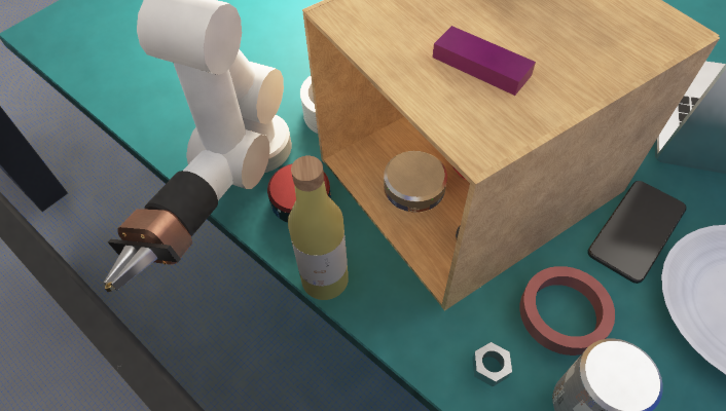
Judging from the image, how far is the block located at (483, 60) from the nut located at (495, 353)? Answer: Approx. 0.330 m
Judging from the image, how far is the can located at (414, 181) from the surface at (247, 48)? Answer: Approx. 0.420 m
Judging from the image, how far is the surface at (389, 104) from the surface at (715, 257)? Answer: Approx. 0.463 m
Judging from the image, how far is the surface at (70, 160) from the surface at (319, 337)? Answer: Approx. 0.945 m
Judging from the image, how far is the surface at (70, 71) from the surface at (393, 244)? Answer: Approx. 0.642 m
